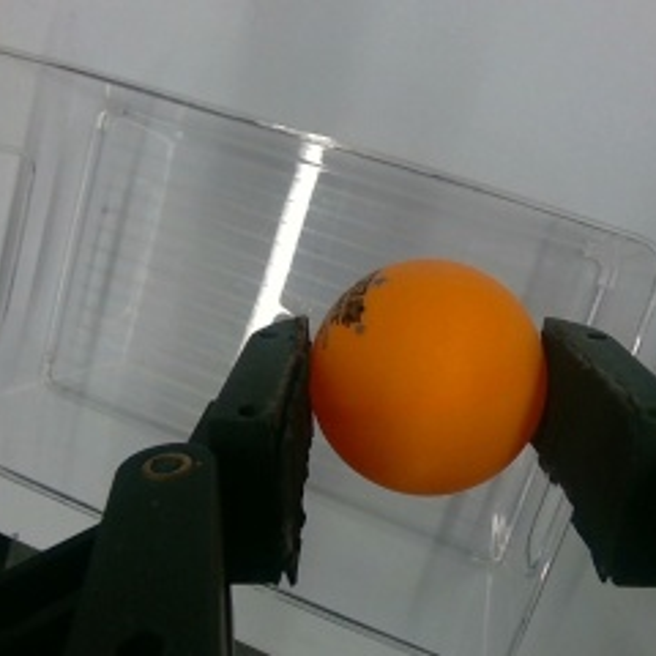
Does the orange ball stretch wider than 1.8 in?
No.
